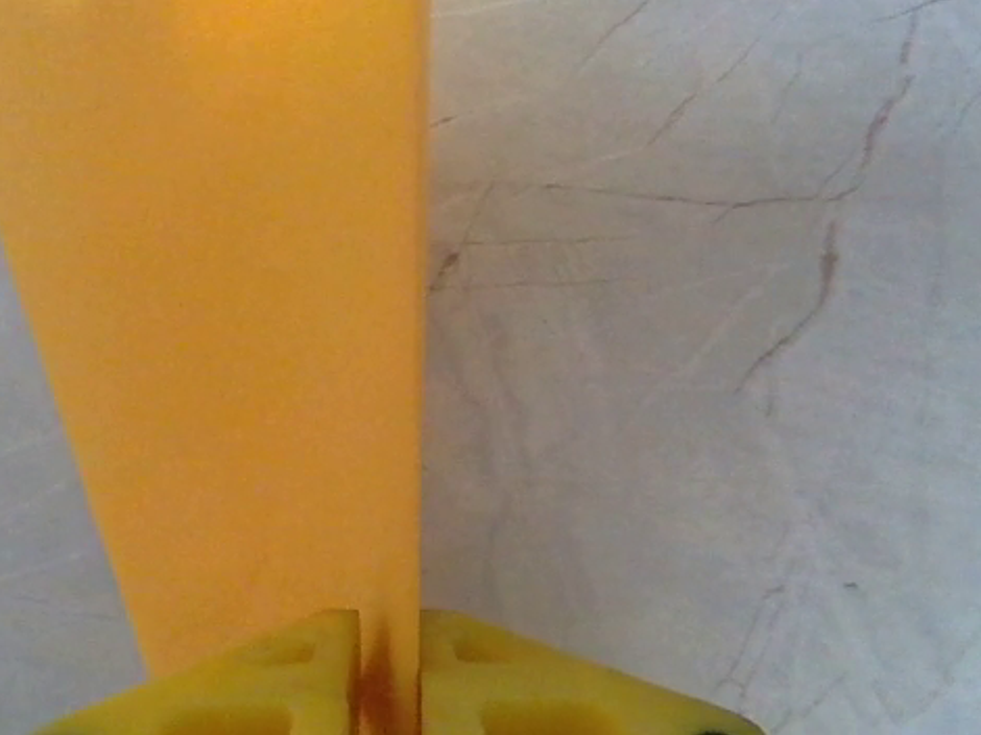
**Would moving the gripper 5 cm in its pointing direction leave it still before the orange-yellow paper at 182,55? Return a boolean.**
True

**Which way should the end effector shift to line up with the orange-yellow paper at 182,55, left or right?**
left

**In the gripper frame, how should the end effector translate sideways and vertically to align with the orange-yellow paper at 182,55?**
3.3 cm left; 5.6 cm up

